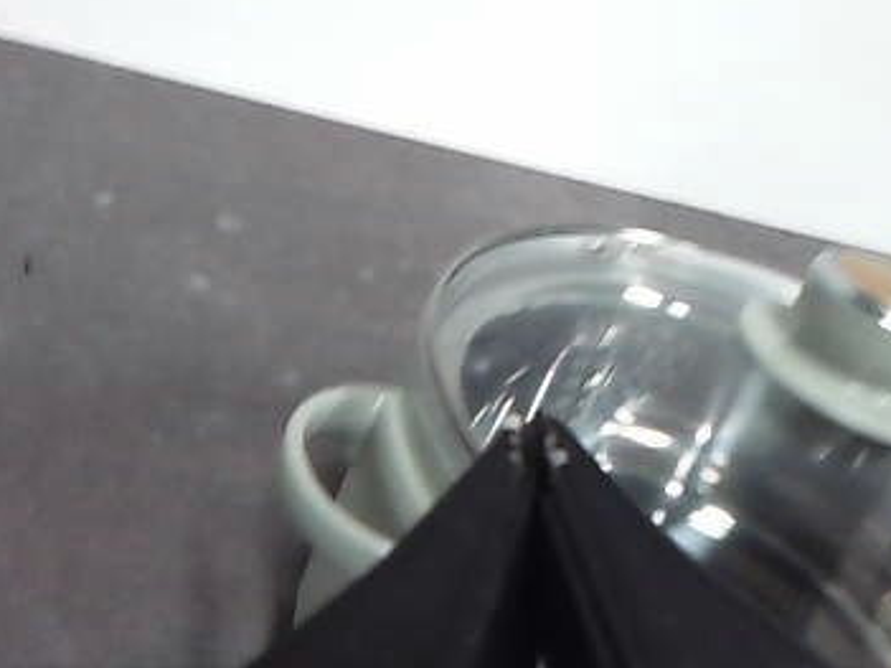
**Could you work out how far sideways the hand has to go to line up with the lid?**
2.9 inches to the right, roughly.

**In the direction the gripper is pointing, how far off is the lid?**
About 6.8 inches.

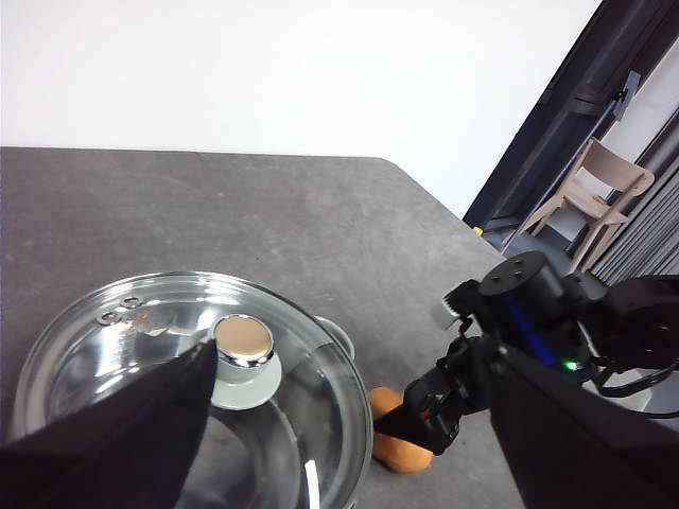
**Could you work out how far sideways the hand has to go to line up with the lid?**
1.9 inches to the left, roughly.

**In the direction the gripper is pointing, how far off is the lid?**
About 8.9 inches.

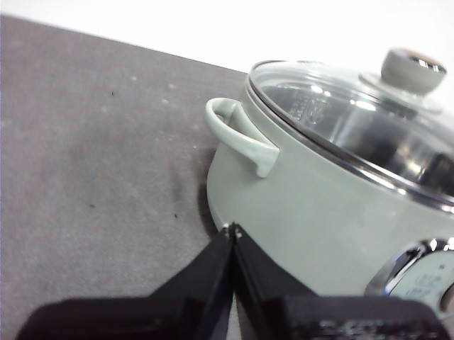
**Could you work out how far sideways the hand has to go to line up with the knob?**
5.3 inches to the right, roughly.

**In the direction the gripper is pointing, how far off is the pot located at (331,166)?**
About 2.7 inches.

